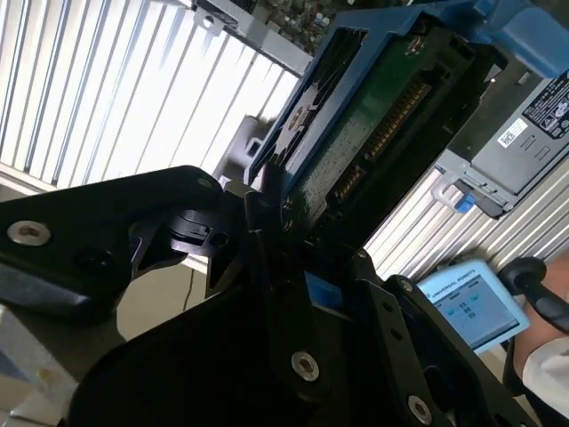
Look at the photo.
- Range to pixel (488, 271)?
a) 56.7 centimetres b) 35.4 centimetres
- a)
- What is the distance between the camera and the green circuit board at (373, 124)?
a) 15.2 centimetres b) 10.4 centimetres
- b)
- Which one is more distant from the lens: pixel (330, 400) or pixel (73, 34)?
a) pixel (73, 34) b) pixel (330, 400)
- a)
- For this image, determine the depth of pixel (219, 100).
a) 18.0 centimetres b) 47.1 centimetres c) 29.1 centimetres d) 76.3 centimetres
- b)
- What is the true 3D distance from pixel (73, 34) to the green circuit board at (373, 124)?
a) 48.1 centimetres b) 32.9 centimetres
- a)
- Tell me the distance from the camera to pixel (130, 263).
a) 7.4 centimetres b) 1.6 centimetres c) 3.4 centimetres
- a)
- How far from the camera would you say pixel (69, 294) is?
a) 10.9 centimetres b) 6.3 centimetres
- b)
